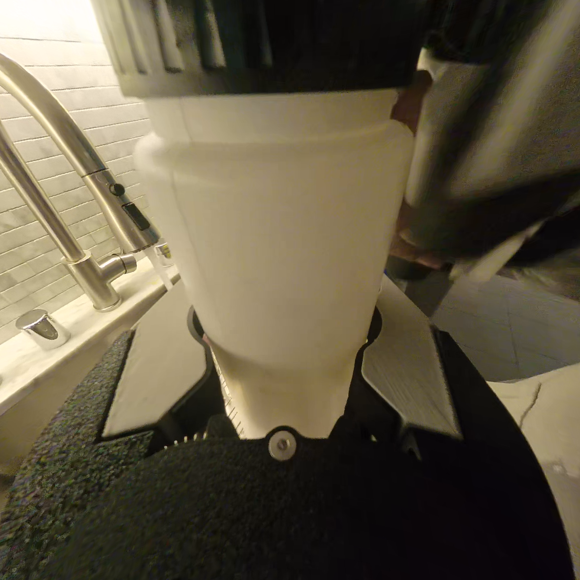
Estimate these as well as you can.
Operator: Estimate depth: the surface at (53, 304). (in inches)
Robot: Roughly 19.1 in
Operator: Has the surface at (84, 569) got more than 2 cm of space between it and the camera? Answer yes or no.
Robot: Yes
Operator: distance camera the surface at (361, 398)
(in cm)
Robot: Roughly 7.3 cm
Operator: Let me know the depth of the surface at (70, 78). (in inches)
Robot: Roughly 15.7 in
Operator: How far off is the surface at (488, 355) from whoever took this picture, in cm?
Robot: Roughly 144.1 cm
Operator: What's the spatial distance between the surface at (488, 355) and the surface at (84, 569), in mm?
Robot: Roughly 1883 mm
